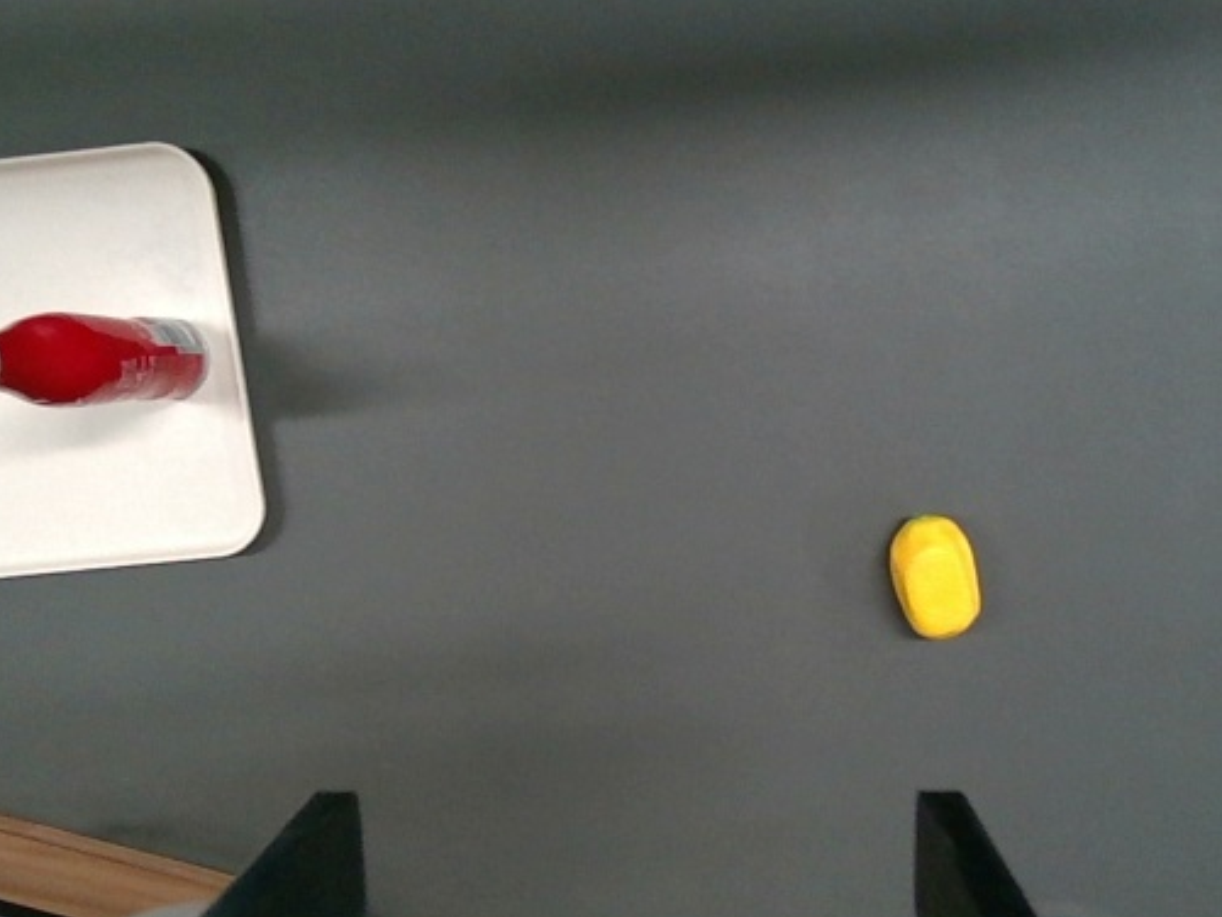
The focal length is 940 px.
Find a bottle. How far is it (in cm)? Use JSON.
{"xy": [59, 357], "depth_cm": 47.6}
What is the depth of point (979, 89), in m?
0.578
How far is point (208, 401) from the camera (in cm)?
61.0
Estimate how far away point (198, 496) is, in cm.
62.0
